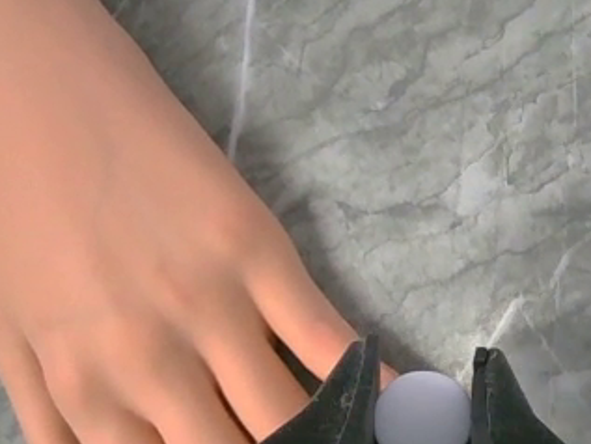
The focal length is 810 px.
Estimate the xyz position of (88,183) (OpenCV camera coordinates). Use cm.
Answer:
(-4.6, -0.9, 20.1)

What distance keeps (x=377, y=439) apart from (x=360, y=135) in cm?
10.6

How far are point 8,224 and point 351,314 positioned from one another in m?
0.08

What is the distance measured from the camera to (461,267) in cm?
18.8

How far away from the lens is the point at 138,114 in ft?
0.68

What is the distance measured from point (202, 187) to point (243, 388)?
0.05 metres

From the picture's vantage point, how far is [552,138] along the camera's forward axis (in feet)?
0.59

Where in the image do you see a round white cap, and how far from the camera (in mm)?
(422, 418), 118 mm

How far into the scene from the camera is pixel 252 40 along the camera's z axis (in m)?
0.23

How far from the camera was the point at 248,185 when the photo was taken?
0.20 meters

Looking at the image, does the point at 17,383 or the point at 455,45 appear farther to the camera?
the point at 17,383

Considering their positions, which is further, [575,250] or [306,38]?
[306,38]

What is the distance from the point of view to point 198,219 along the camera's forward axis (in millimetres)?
196

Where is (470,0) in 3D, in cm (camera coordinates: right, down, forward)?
(4.3, -5.4, 19.6)

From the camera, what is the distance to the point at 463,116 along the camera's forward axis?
0.19 m

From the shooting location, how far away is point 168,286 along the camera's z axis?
0.19 meters

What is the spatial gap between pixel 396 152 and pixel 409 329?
4.4 centimetres

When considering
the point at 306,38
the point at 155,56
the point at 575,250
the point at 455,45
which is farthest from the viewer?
the point at 155,56
